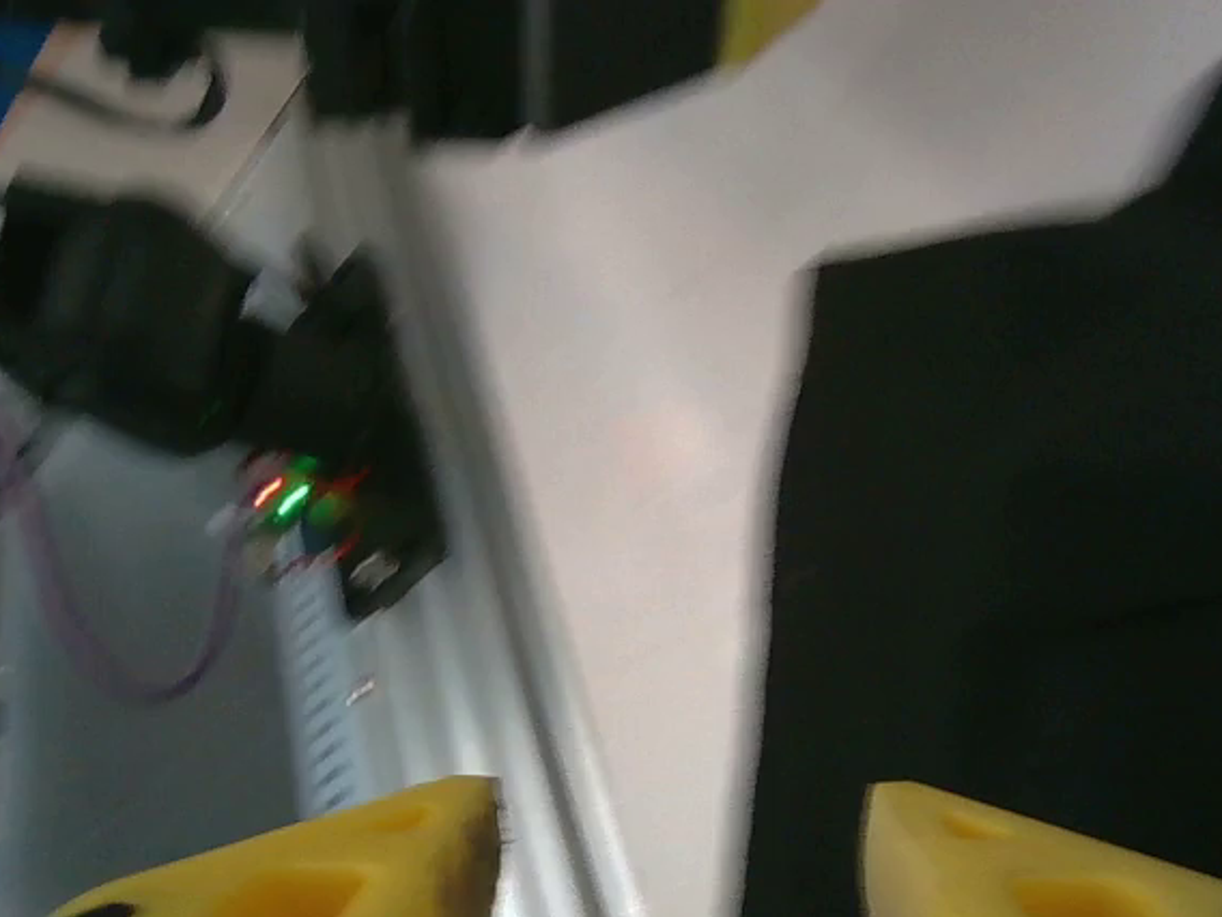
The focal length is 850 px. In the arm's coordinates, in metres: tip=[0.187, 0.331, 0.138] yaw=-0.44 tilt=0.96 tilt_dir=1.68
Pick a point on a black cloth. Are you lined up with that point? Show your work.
Black cloth: at (1068, 593)
Going straight down, the gripper lands at: (1014, 805)
Gap right in the picture ≈ 0.020 m
Gap up in the picture ≈ 0.045 m
Picture right, in the arm's axes = (cos(yaw), sin(yaw)) = (cos(-0.44), sin(-0.44)) = (0.905, -0.426)
Picture up, in the arm's axes = (-sin(yaw), cos(yaw)) = (0.426, 0.905)
Move = gap right × picture right + gap up × picture up = 0.020 × (0.905, -0.426) + 0.045 × (0.426, 0.905) = (0.037, 0.032) m
Target = tip + move = (0.187, 0.331) + (0.037, 0.032) = (0.224, 0.363) m
Distance to move = √(0.037² + 0.032²) = 0.049 m
Lined up (within 0.02 m)? 0.049 ≥ 0.02, so no
